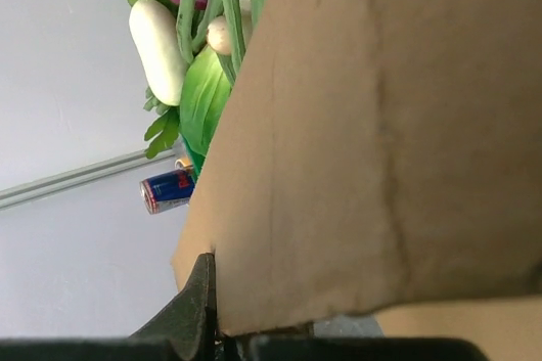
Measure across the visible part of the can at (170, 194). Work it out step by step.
True span ≈ 4.9 cm
Opposite edges: (164, 174), (174, 207)
Apparent span = sqrt((174 - 164)^2 + (207 - 174)^2) = 34 px
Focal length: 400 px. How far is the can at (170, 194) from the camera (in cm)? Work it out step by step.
Distance from the camera = focal length * true span / apparent span = 400 * 4.9 / 34 = 57.6 cm
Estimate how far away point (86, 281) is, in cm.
81.2
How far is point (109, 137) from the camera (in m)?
0.814
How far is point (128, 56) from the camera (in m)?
0.634
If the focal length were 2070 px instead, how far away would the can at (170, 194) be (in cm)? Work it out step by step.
Distance from the camera = focal length * true span / apparent span = 2070 * 4.9 / 34 = 298.3 cm
